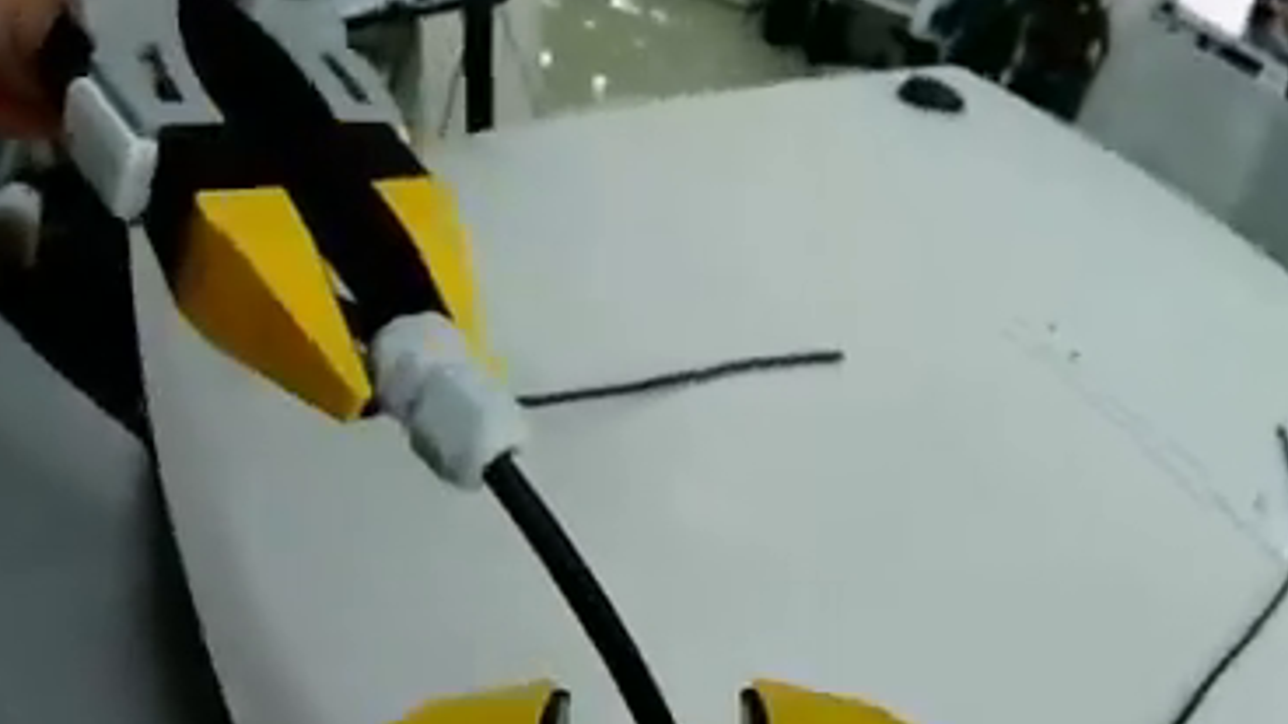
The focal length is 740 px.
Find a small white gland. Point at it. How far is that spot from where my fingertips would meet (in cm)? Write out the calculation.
Where the fingertips would meet: at (646, 669), depth ≈ 12.5 cm
Small white gland: at (435, 403), depth ≈ 12.0 cm
Forward = object depth − fingertip depth = 12.0 − 12.5 = -0.5 cm
Right of the fingertips ≈ -3.5 cm
Down from the fingertips ≈ -5.0 cm
Straight-line distance = √(forward² + right² + down²) = √((-0.5)² + (-3.5)² + (-5.0)²) = 6.1 cm
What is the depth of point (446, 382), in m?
0.121
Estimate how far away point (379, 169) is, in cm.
15.0
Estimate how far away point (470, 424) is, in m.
0.118
